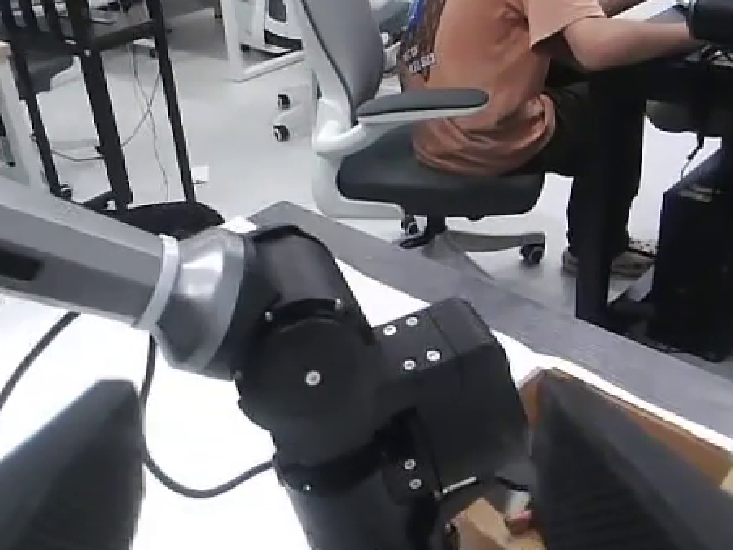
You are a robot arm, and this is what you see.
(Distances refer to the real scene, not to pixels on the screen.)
* **Distance (the spot at pixel (504, 505), the spot at pixel (345, 400)):** 0.9 ft
* **Distance (the spot at pixel (424, 59), the spot at pixel (199, 186)):** 4.2 ft
* **Distance (the spot at pixel (478, 105), the spot at pixel (222, 160)):** 5.3 ft
* **range to the spot at pixel (424, 59):** 5.3 ft
* **deeper object, the spot at pixel (222, 160) vs the spot at pixel (478, 105):** The spot at pixel (222, 160)
